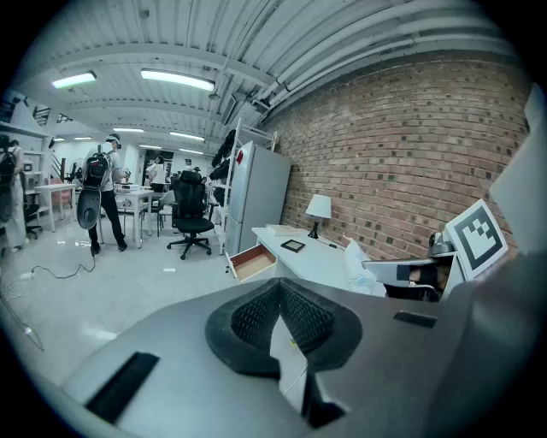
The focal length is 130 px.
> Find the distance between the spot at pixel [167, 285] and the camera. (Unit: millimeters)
About 1000 millimeters
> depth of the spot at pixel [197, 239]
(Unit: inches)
About 73.3 inches
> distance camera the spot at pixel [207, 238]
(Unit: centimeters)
About 205.3 centimeters
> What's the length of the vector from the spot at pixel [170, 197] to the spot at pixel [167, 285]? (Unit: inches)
About 72.1 inches
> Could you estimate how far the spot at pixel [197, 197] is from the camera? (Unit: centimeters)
About 188.7 centimeters
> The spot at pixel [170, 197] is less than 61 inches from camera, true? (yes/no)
No
